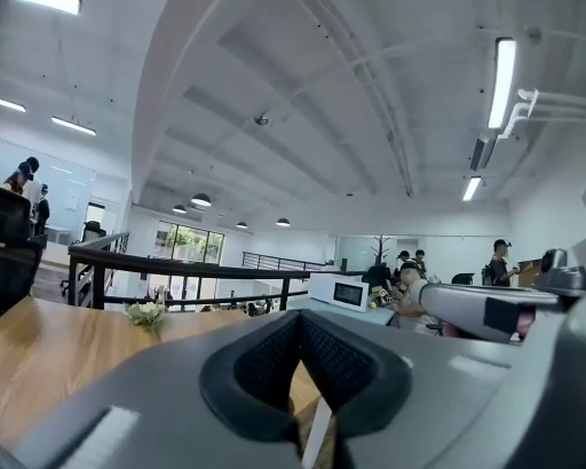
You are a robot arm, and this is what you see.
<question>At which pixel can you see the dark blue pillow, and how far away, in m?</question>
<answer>The camera can't see the dark blue pillow from here.</answer>
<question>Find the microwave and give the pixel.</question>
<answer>[335, 293]</answer>
